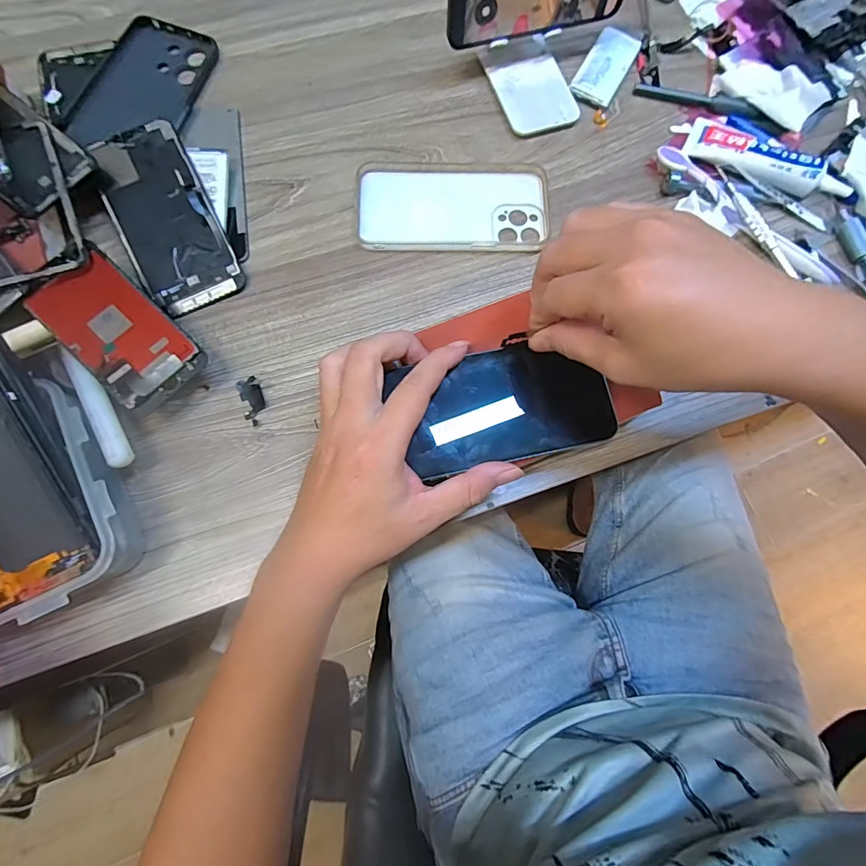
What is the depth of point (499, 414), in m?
0.292
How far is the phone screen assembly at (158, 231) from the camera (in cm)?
35.1
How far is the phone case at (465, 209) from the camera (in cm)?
37.9
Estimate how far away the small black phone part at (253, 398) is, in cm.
33.6
